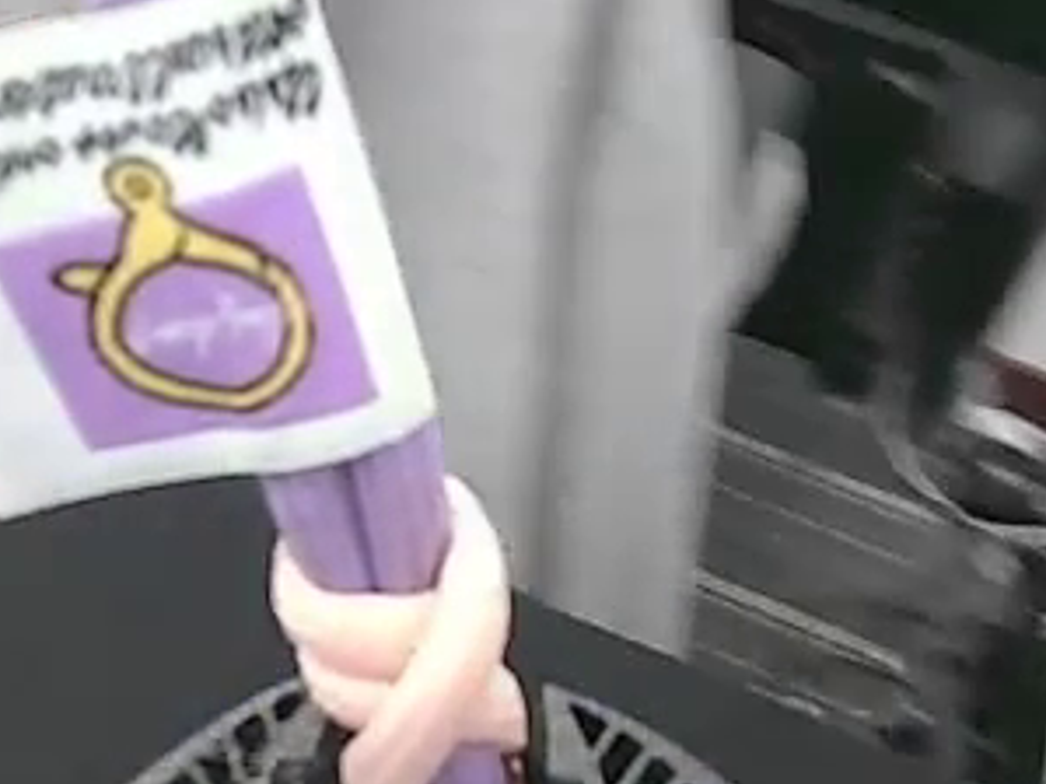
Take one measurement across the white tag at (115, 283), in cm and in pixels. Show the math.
Real span ≈ 3.0 cm
Endpoints: (49, 22), (165, 480)
Apparent span = √((165 - 49)² + (480 - 22)²) = 472 px
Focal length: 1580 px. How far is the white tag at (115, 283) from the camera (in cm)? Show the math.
Distance = focal length · real span / apparent span = 1580 · 3.0 / 472 = 10.0 cm
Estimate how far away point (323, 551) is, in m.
0.113
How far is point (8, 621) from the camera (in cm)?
50.4
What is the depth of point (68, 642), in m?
0.503
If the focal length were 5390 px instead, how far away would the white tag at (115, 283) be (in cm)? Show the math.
Distance = focal length · real span / apparent span = 5390 · 3.0 / 472 = 34.3 cm
